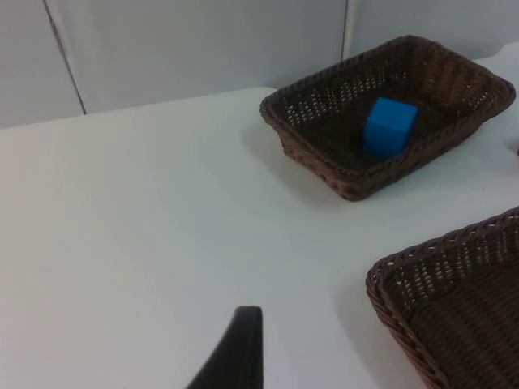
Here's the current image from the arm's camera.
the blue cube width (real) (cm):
5.0
